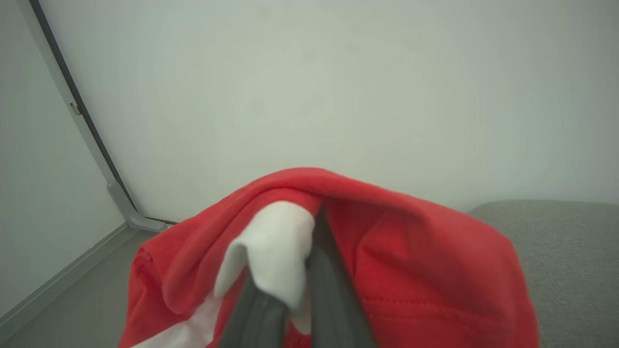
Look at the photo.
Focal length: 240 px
The estimated depth of the surface at (335, 32) from the camera is 40 centimeters.
Looking through the camera, the surface at (87, 161) is about 70 centimeters away.
The camera is separated from the surface at (63, 217) by 66 centimeters.
The surface at (116, 164) lies at roughly 78 centimeters from the camera.
The surface at (509, 31) appears at a camera distance of 33 centimeters.
